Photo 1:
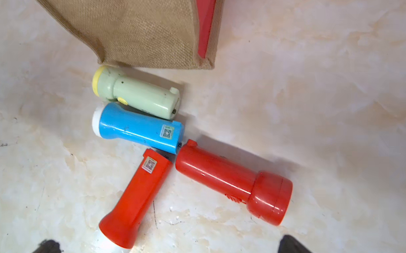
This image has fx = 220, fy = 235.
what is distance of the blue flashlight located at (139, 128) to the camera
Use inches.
approximately 10.8 in
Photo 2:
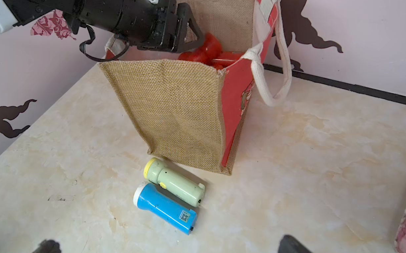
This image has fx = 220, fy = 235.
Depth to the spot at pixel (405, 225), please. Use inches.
approximately 14.6 in
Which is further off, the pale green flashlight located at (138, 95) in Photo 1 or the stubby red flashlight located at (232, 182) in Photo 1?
the pale green flashlight
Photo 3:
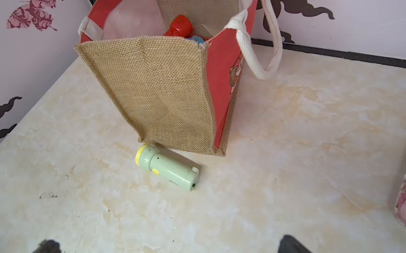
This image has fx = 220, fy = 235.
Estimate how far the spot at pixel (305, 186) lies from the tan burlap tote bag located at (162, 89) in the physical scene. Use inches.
approximately 10.5 in
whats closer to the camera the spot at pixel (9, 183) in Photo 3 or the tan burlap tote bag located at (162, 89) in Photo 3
the tan burlap tote bag located at (162, 89) in Photo 3
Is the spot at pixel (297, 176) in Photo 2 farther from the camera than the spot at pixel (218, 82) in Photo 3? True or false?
true
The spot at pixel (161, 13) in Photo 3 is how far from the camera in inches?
approximately 18.8 in
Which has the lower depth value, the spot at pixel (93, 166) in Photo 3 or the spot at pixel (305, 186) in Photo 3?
the spot at pixel (305, 186) in Photo 3
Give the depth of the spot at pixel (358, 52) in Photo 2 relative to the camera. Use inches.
approximately 20.4 in
